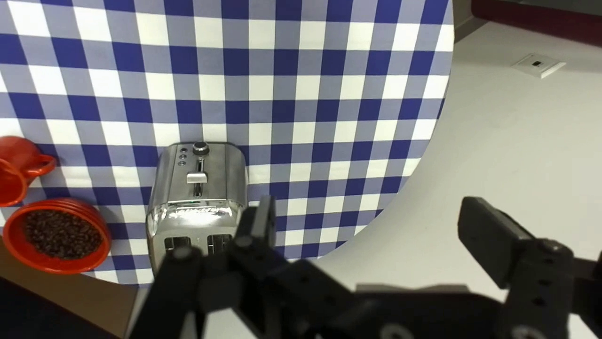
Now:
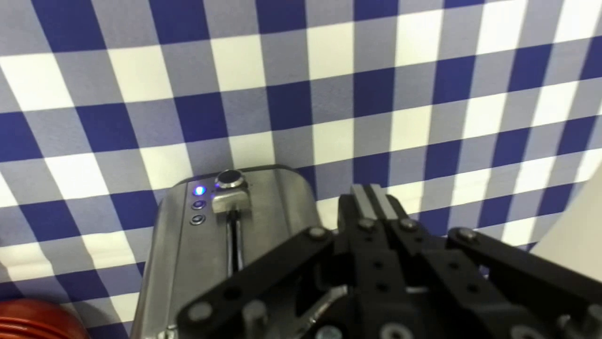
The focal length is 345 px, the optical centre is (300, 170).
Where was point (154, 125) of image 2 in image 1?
[162, 112]
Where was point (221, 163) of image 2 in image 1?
[196, 135]
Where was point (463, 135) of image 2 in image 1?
[334, 140]
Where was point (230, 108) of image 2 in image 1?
[204, 109]
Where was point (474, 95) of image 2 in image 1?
[339, 119]
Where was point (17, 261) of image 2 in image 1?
[72, 175]
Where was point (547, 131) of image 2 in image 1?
[382, 144]
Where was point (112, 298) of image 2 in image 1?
[122, 206]
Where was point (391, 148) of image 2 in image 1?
[293, 141]
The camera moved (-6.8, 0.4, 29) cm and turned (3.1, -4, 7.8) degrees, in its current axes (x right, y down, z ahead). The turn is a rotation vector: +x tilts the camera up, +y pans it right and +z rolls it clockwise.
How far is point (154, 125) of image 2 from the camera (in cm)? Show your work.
In image 1: (162, 112)
Lens distortion: small
Corrected for the turn = (162, 112) rotated by (-3.1, 4, -7.8) degrees = (185, 149)
Disparity in x = 185 - 154 = 31 px
Pixels from centre = 185 - 300 = -115 px
Depth = (focal length * move right - pixels from centre * move ahead) / disparity = (345 * (-6.8) - (-115) * 29) / 31 = (-2346 - (-3335)) / 31 = 989 / 31 = 31.9 cm
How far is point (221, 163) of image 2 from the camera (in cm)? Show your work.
In image 1: (196, 135)
Lens distortion: small
Corrected for the turn = (196, 135) rotated by (-3.1, 4, -7.8) degrees = (220, 167)
Disparity in y = 167 - 163 = 4 px, too small to triangulate
Depth by eye ~ 33.7 cm
